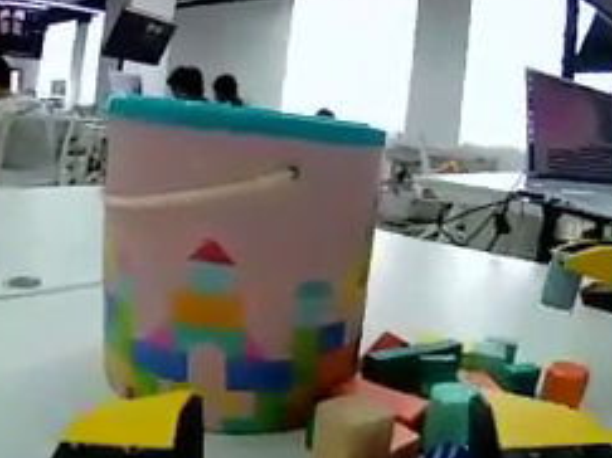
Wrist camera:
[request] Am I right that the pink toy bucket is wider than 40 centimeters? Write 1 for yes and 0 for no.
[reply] 0
